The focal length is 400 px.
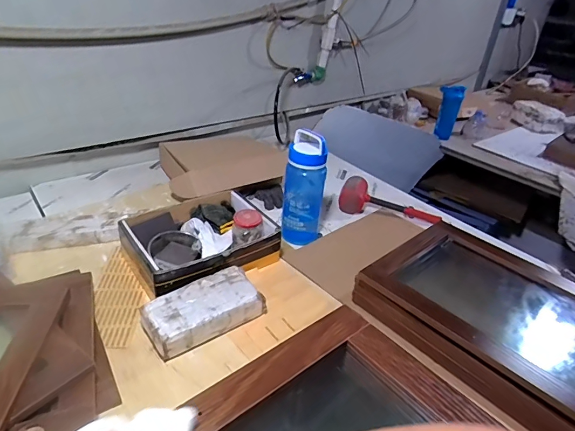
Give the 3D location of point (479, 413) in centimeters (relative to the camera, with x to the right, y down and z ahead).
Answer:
(20.2, 20.9, 41.7)

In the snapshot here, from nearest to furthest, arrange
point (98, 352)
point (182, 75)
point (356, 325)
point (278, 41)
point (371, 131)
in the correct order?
point (356, 325), point (98, 352), point (182, 75), point (278, 41), point (371, 131)

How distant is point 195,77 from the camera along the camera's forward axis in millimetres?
1399

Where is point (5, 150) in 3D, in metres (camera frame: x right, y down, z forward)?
(-0.807, -0.188, 1.136)

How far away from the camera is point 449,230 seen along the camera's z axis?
3.363 feet

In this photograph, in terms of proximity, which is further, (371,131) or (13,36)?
(371,131)

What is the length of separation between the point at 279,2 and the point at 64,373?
1396 mm

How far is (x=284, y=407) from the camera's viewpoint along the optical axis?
427 mm

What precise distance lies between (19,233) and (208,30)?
0.873 meters

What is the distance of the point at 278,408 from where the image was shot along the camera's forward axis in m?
0.422

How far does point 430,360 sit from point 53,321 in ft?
2.241

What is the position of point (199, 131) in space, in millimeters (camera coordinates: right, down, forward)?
(-332, -320, 1502)

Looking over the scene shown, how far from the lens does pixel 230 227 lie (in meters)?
0.951

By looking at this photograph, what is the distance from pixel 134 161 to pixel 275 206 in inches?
20.62

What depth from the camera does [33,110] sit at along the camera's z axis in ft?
3.773

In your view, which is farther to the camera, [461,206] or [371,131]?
[461,206]

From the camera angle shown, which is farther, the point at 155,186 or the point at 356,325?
the point at 155,186

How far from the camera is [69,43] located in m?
1.117

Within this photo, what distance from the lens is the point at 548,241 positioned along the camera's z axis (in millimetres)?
2050

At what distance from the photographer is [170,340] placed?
67.6cm

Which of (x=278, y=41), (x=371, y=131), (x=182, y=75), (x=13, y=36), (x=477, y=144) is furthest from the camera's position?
(x=477, y=144)

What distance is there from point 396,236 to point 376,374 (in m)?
0.760

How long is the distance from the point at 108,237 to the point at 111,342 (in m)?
0.334
